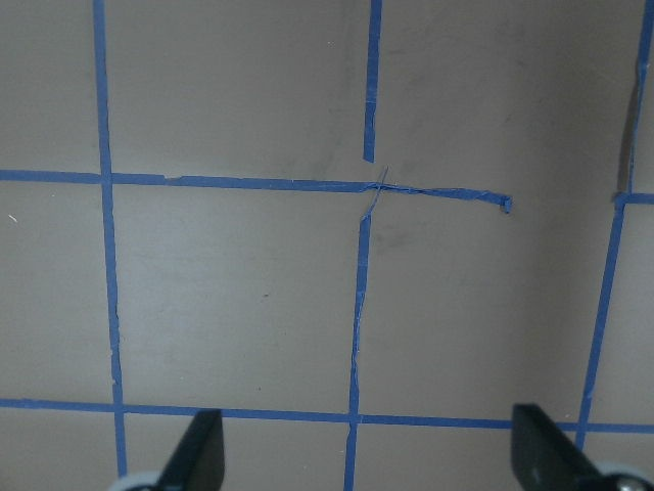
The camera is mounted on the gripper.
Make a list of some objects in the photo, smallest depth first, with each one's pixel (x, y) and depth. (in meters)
1. blue tape: [368, 137]; 0.431 m
2. blue tape: [503, 201]; 0.440 m
3. blue tape: [5, 175]; 0.444 m
4. blue tape: [112, 322]; 0.473 m
5. blue tape: [592, 428]; 0.487 m
6. blue tape: [366, 419]; 0.490 m
7. blue tape: [145, 409]; 0.493 m
8. blue tape: [4, 403]; 0.494 m

